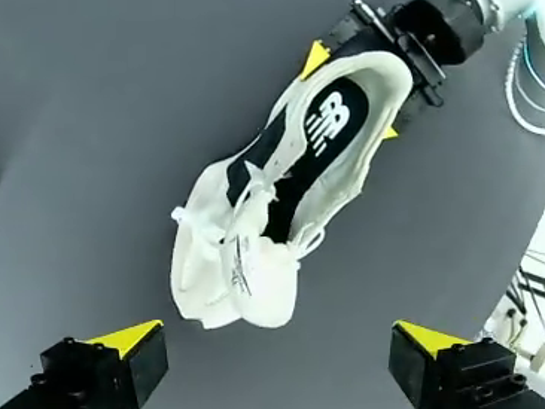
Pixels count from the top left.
how far between the point at (x=94, y=87) and the point at (x=87, y=278)
(in centimetres) Roughly is fine. Just the number.

20

i need the depth for the point at (x=73, y=292)
(in centimetres) Roughly is fine. Just the number.

29

Which is nearer to the camera, would you say: the point at (x=340, y=60) or the point at (x=383, y=307)?

point at (x=340, y=60)

Estimate depth: the point at (x=87, y=278). (in centimetres) Roughly is fine. Just the number.

29

Range to the point at (x=94, y=87)? (in centimetres) Roughly is fine. Just the number.

27

Work out how far the point at (x=103, y=79) is from the camera's viewpoint. (in centimetres) Roughly is fine. Just the number.

28

i need the depth for the point at (x=389, y=252)
(in centimetres) Roughly is fine. Just the number.

35

